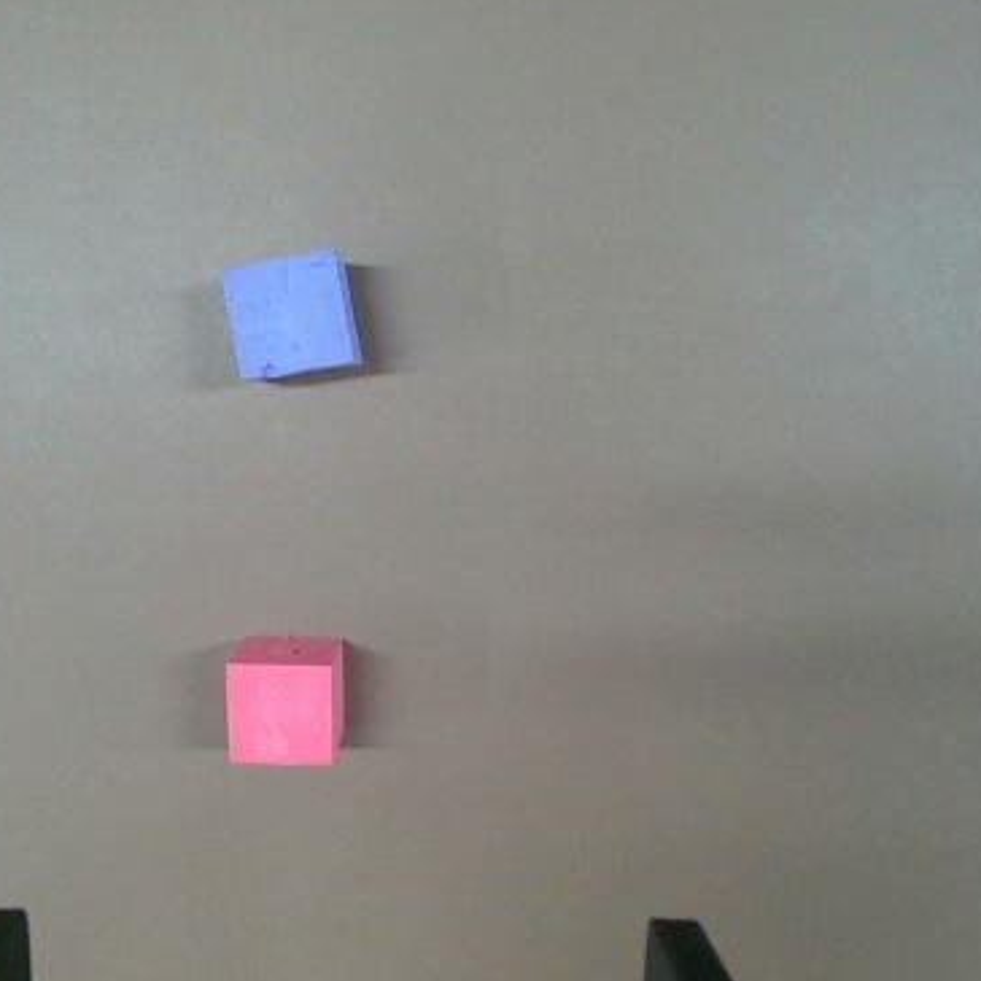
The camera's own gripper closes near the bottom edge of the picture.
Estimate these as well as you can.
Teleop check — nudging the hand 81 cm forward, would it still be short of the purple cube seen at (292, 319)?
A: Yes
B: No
B
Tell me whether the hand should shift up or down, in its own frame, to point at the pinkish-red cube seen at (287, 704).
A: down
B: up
A
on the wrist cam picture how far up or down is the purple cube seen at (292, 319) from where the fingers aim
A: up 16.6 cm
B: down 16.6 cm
A
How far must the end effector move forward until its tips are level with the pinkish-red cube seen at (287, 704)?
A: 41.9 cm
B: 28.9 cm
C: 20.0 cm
A
